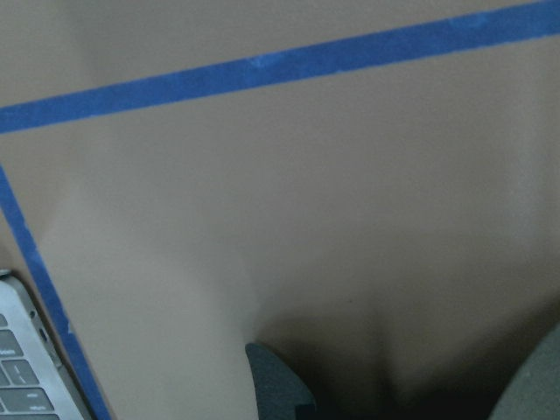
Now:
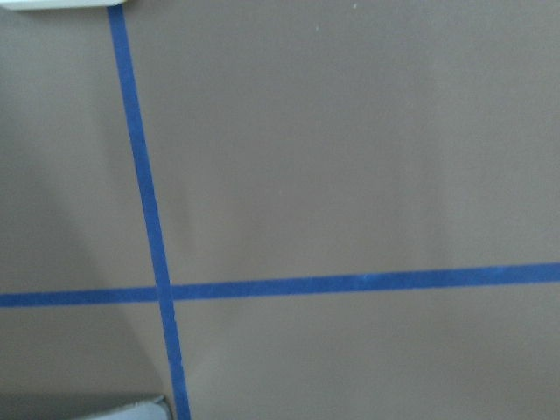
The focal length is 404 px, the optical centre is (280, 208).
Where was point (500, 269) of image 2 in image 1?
[481, 19]
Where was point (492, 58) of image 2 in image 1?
out of view
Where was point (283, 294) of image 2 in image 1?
[140, 106]
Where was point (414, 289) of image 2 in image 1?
[338, 73]
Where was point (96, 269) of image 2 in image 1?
out of view
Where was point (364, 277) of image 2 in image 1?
[258, 62]
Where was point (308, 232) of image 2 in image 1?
out of view
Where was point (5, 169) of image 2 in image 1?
out of view
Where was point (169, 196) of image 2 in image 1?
out of view
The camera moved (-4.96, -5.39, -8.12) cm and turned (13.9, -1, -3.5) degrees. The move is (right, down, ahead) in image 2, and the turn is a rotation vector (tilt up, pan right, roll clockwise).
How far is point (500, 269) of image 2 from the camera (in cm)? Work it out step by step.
Same point in image 1: (481, 19)
Lens distortion: small
Corrected for the turn = (481, 19) rotated by (-13.9, 1, 3.5) degrees = (482, 139)
Shift in y = 139 − 269 = -130 px
Pixels from centre = 139 − 208 = -69 px
Depth = (focal length × move down − pixels from centre × move ahead) / shift = (404 × (-5.39) − (-69) × (-8.12)) / (-130) = (-2177.56 − 560.28) / (-130) = -2737.84 / (-130) = 21.1 cm
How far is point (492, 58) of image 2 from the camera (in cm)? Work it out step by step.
Same point in image 1: out of view, so can't triangulate
Depth by eye ≈ 19.4 cm
